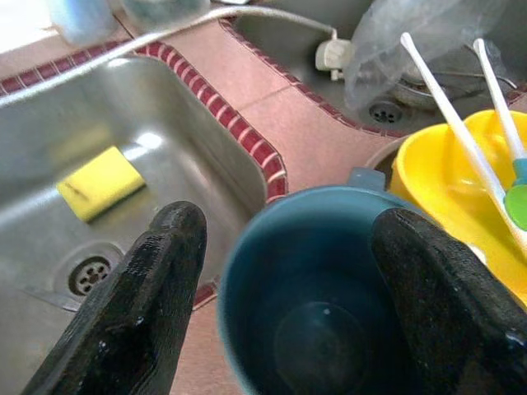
How far should the jaws open to grab the yellow sponge at [109, 178]? In millimetres, please. Digits only.
Answer:
92
Which of the yellow bowl at [434, 176] and the yellow sponge at [109, 178] is at the greater distance from the camera?
Answer:
yellow sponge
